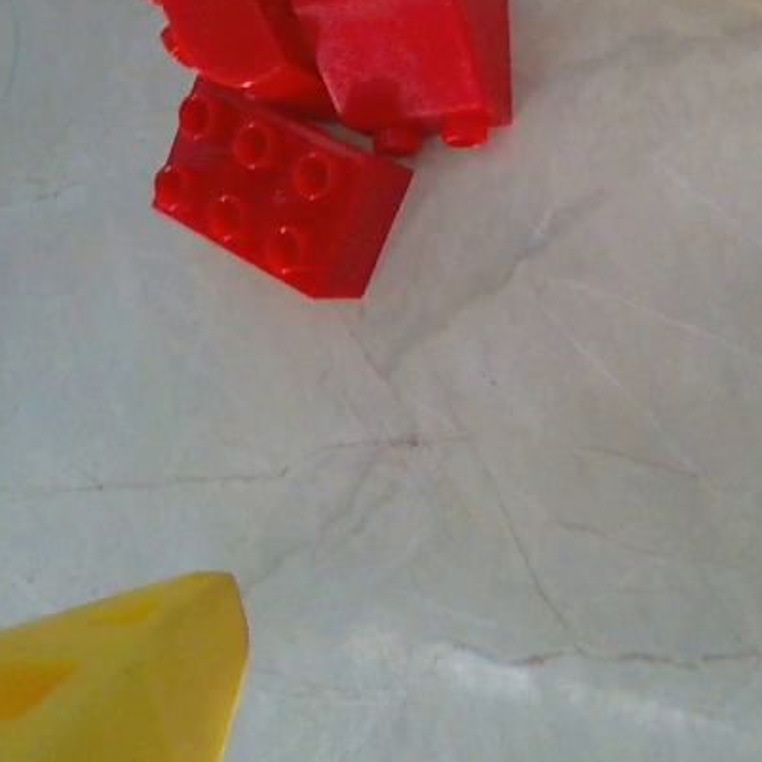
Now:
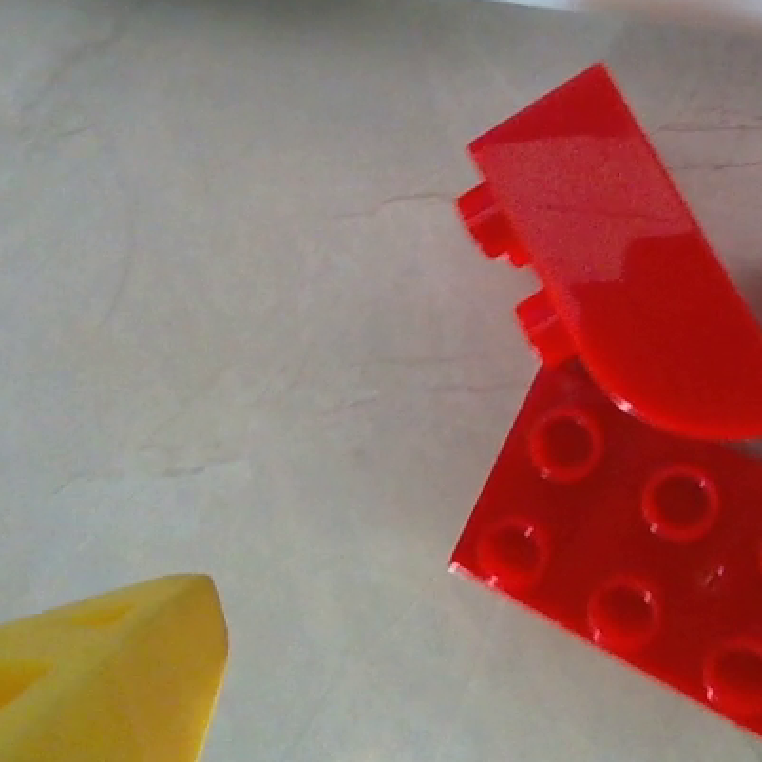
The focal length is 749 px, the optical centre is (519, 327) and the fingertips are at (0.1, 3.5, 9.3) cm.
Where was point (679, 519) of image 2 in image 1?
[254, 155]
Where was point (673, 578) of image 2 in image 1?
[255, 195]
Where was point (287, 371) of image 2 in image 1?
[104, 123]
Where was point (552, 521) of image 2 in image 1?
[195, 167]
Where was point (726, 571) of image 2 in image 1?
[281, 186]
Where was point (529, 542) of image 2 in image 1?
[178, 177]
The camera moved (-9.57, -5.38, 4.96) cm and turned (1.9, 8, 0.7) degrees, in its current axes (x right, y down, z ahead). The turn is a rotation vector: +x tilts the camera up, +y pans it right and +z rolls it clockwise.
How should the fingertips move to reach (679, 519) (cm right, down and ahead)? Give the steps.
Match in image 1: (254, 155)
Lens distortion: small
With the camera's turn undone = (254, 155) rotated by (-1.9, -8, -0.7) degrees = (130, 175)
Parallax in x = 130 - 679 = -549 px
Pixels from centre = 130 - 519 = -389 px
Depth = (focal length * move right - pixels from centre * move ahead) / parallax = (749 * (-9.57) - (-389) * 4.96) / (-549) = (-7167.93 - (-1929.44)) / (-549) = -5238.49 / (-549) = 9.5 cm
Right of the camera = (x - centre x) * depth / focal length = (679 - 519) * 9.5 / 749 = 2.0 cm
Down from the camera = (y - centre y) * depth / focal length = (519 - 327) * 9.5 / 749 = 2.4 cm
Offset = (right, down, depth) - fingertips = (2.0, 2.4, 9.5) - (0.1, 3.5, 9.3) = (1.9, -1.1, 0.2) cm
Between the fingers? maybe
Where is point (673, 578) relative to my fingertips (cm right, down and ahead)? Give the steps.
Match in image 1: (255, 195)
Lens distortion: small
With the camera's turn undone = (255, 195) rotated by (-1.9, -8, -0.7) degrees = (131, 217)
Parallax in x = 131 - 673 = -542 px
Pixels from centre = 131 - 519 = -388 px
Depth = (focal length * move right - pixels from centre * move ahead) / parallax = (749 * (-9.57) - (-388) * 4.96) / (-542) = (-7167.93 - (-1924.48)) / (-542) = -5243.45 / (-542) = 9.7 cm
Right of the camera = (x - centre x) * depth / focal length = (673 - 519) * 9.7 / 749 = 2.0 cm
Down from the camera = (y - centre y) * depth / focal length = (578 - 327) * 9.7 / 749 = 3.3 cm
Offset = (right, down, depth) - fingertips = (2.0, 3.3, 9.7) - (0.1, 3.5, 9.3) = (1.9, -0.2, 0.4) cm
Between the fingers? yes
